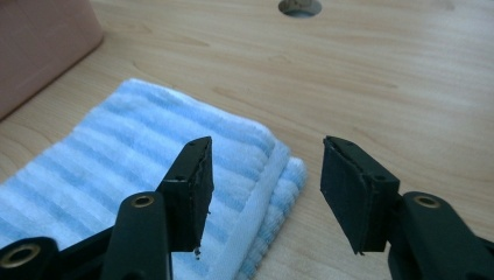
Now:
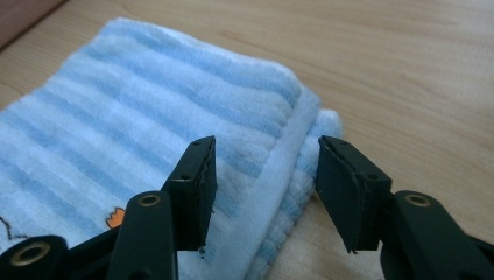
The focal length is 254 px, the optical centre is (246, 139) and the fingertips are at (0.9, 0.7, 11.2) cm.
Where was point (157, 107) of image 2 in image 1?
[164, 155]
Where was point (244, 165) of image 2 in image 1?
[231, 202]
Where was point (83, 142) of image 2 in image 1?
[105, 183]
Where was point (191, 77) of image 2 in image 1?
[191, 130]
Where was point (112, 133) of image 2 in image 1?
[128, 175]
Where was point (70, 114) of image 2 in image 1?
[94, 160]
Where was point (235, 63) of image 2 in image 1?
[226, 120]
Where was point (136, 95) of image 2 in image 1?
[147, 144]
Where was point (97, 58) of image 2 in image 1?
[115, 113]
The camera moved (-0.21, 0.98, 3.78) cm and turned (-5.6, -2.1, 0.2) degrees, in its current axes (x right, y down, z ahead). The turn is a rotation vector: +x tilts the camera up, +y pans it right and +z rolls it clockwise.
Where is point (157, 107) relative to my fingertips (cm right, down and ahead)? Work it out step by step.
Match in image 1: (164, 155)
Lens distortion: small
Without the rotation = (164, 155) rotated by (5.6, 2.1, -0.2) degrees = (174, 130)
Shift in y = 130 - 107 = 23 px
Pixels from centre = 130 - 139 = -9 px
Depth = (focal length × move down - pixels from centre × move ahead) / shift = (254 × 0.98 - (-9) × 3.78) / 23 = (248.92 - (-34.02)) / 23 = 282.94 / 23 = 12.3 cm
Right of the camera = (x - centre x) × depth / focal length = (157 - 246) × 12.3 / 254 = -4.3 cm
Down from the camera = (y - centre y) × depth / focal length = (107 - 139) × 12.3 / 254 = -1.5 cm
Offset = (right, down, depth) - fingertips = (-4.3, -1.5, 12.3) - (0.9, 0.7, 11.2) = (-5.2, -2.2, 1.1) cm
If I closed now, would that point be between the fingertips? no
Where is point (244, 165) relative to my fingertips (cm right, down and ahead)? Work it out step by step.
Match in image 1: (231, 202)
Lens distortion: small
Without the rotation = (231, 202) rotated by (5.6, 2.1, -0.2) degrees = (241, 176)
Shift in y = 176 - 165 = 11 px
Pixels from centre = 176 - 139 = 37 px
Depth = (focal length × move down - pixels from centre × move ahead) / shift = (254 × 0.98 - 37 × 3.78) / 11 = (248.92 - 139.86) / 11 = 109.06 / 11 = 9.9 cm
Right of the camera = (x - centre x) × depth / focal length = (244 - 246) × 9.9 / 254 = -0.1 cm
Down from the camera = (y - centre y) × depth / focal length = (165 - 139) × 9.9 / 254 = 1.0 cm
Offset = (right, down, depth) - fingertips = (-0.1, 1.0, 9.9) - (0.9, 0.7, 11.2) = (-1.0, 0.3, -1.3) cm
If I closed now, would that point be between the fingertips? yes
